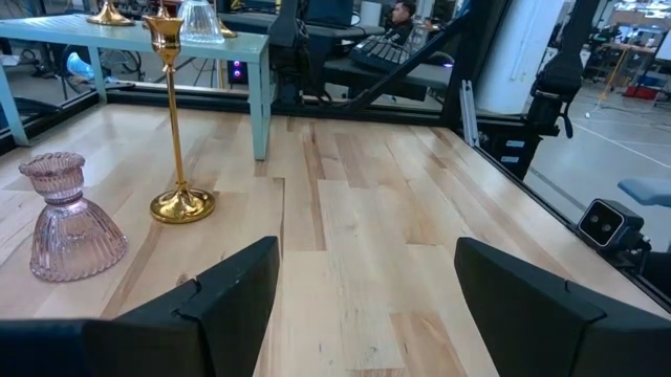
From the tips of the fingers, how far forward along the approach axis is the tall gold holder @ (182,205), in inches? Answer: 8.7 inches
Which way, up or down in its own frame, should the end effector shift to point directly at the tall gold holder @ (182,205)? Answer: down
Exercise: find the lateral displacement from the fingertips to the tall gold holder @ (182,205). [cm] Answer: left by 16.9 centimetres
